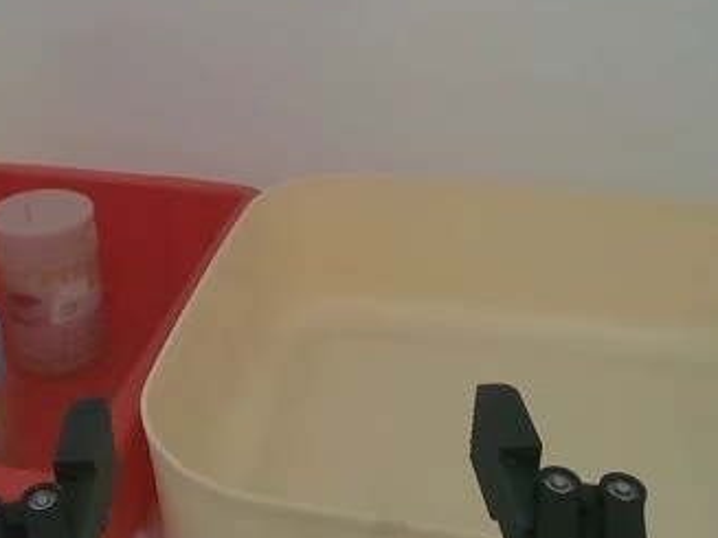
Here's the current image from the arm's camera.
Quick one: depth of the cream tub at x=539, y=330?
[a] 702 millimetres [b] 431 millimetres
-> b
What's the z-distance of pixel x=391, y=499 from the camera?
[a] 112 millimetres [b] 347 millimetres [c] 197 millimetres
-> b
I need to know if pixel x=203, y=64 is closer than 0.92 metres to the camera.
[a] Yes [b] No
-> a
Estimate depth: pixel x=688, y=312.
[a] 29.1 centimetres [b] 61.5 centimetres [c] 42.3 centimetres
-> c
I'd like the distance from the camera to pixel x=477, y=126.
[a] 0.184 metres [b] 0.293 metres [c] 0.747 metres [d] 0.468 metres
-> d
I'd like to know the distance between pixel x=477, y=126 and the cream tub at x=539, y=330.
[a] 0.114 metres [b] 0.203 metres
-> a
